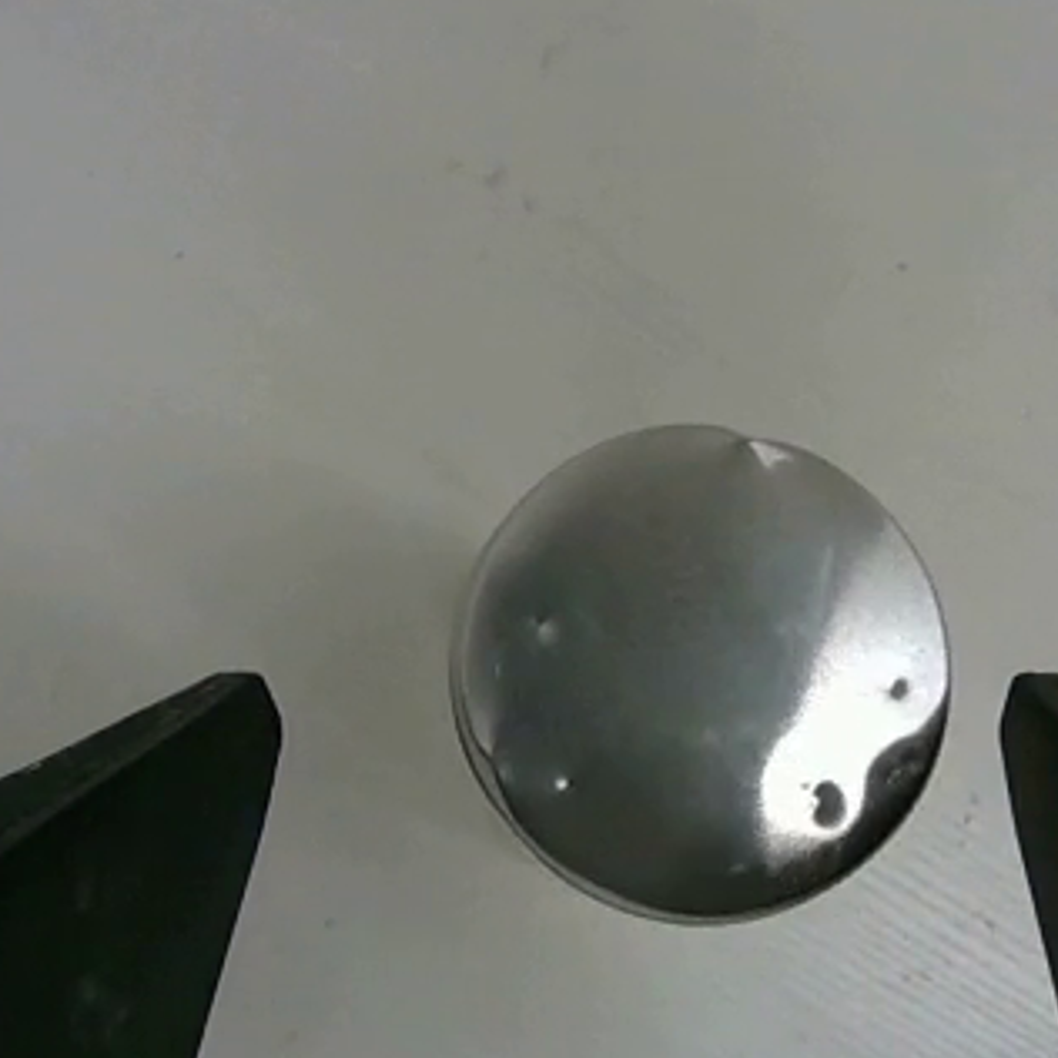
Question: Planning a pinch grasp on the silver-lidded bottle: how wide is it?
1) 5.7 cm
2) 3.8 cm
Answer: 1

